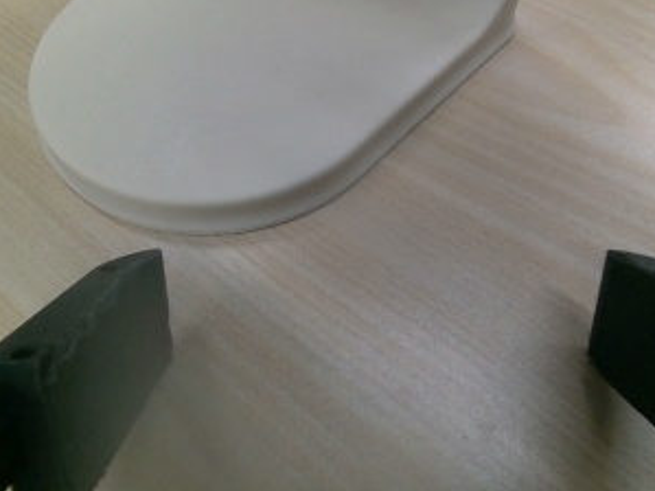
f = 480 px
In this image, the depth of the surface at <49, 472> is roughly 2.3 inches.
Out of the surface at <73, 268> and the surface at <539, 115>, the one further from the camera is the surface at <539, 115>.
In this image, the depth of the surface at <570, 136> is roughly 5.0 inches.
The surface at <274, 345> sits 3.9 inches from the camera.
